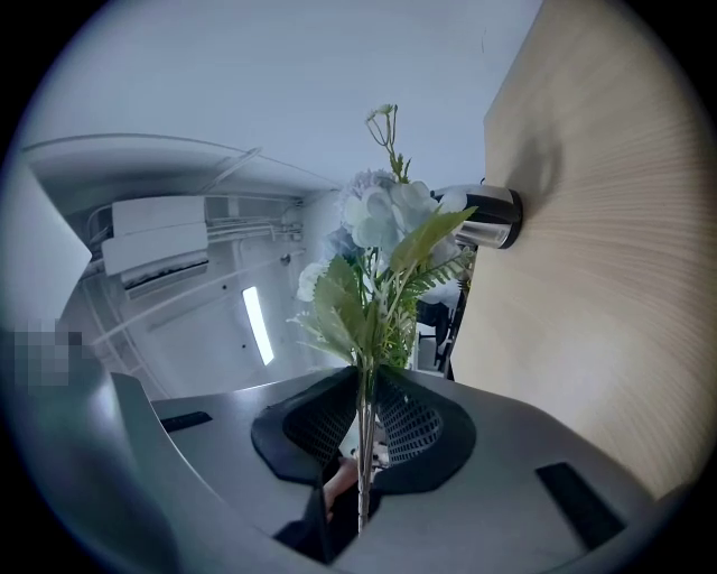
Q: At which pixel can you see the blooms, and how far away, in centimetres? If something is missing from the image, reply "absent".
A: (374, 229), 10.1 cm
